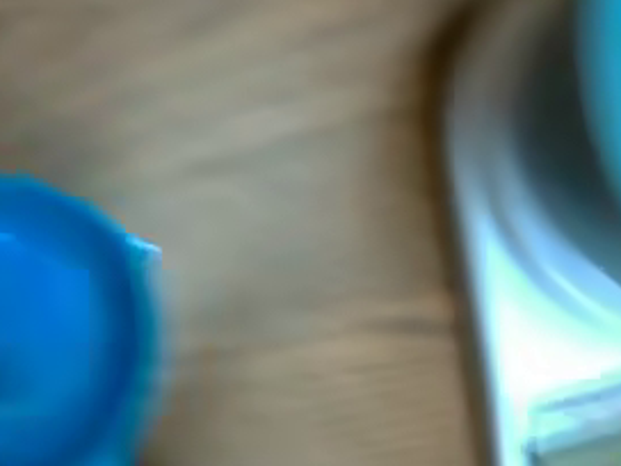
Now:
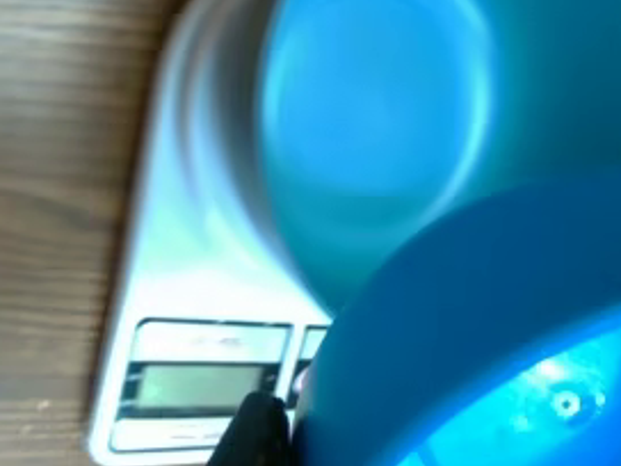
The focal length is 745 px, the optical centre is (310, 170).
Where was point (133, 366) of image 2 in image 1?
[530, 457]
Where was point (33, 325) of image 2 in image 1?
[417, 447]
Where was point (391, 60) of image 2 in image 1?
out of view
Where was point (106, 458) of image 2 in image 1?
out of view
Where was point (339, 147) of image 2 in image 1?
out of view
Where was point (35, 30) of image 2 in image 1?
[332, 168]
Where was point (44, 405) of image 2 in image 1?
out of view
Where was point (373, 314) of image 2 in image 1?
on the gripper
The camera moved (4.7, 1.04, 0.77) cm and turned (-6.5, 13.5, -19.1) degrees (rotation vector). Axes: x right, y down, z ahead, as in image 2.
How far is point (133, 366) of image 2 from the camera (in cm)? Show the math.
In image 1: (530, 457)
Lens distortion: small
With the camera's turn undone = (530, 457) rotated by (6.5, -13.5, 19.1) degrees = (262, 383)
Disparity in x = 262 − 133 = 129 px
Pixels from centre = 262 − 310 = -48 px
Depth = (focal length × move right − pixels from centre × move ahead) ÷ disparity = (745 × 4.7 − (-48) × 0.77) ÷ 129 = (3501.5 − (-36.96)) ÷ 129 = 3538.46 ÷ 129 = 27.4 cm
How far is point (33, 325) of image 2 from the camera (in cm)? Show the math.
In image 1: (417, 447)
Lens distortion: small
With the camera's turn undone = (417, 447) rotated by (6.5, -13.5, 19.1) degrees = (163, 347)
Disparity in x = 163 − 33 = 130 px
Pixels from centre = 163 − 310 = -147 px
Depth = (focal length × move right − pixels from centre × move ahead) ÷ disparity = (745 × 4.7 − (-147) × 0.77) ÷ 130 = (3501.5 − (-113.19)) ÷ 130 = 3614.69 ÷ 130 = 27.8 cm
